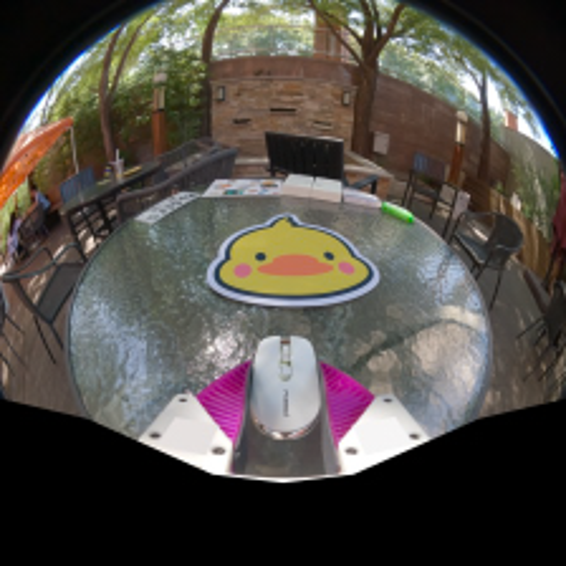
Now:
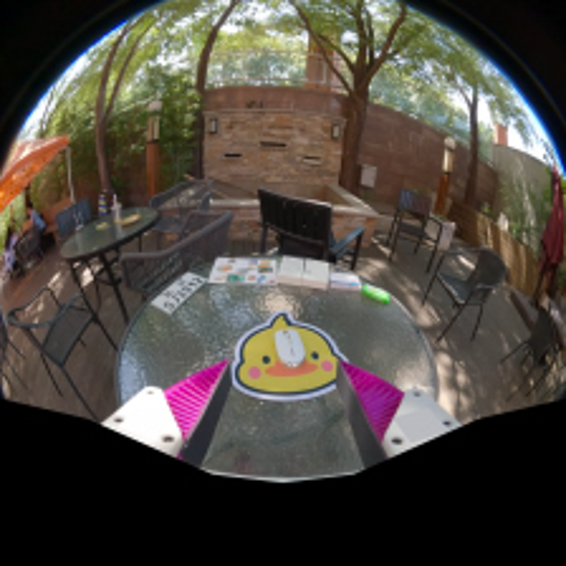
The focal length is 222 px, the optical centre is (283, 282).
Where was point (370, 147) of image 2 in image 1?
[382, 116]
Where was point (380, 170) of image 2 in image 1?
[392, 138]
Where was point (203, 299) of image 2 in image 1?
[194, 210]
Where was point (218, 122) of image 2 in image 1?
[226, 90]
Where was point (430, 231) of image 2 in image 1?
[445, 196]
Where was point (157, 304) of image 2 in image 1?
[141, 218]
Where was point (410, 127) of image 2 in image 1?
[422, 100]
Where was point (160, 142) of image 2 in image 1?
[166, 111]
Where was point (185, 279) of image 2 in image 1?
[177, 196]
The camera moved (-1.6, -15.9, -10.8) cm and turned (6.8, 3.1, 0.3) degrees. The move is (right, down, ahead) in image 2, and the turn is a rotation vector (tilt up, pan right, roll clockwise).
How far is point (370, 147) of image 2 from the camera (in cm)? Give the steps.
Match in image 1: (382, 116)
Lens distortion: too large to triangulate
Depth by eye ≈ 366.7 cm
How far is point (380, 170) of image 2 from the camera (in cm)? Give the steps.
Match in image 1: (392, 138)
Lens distortion: too large to triangulate
Depth by eye ≈ 395.5 cm
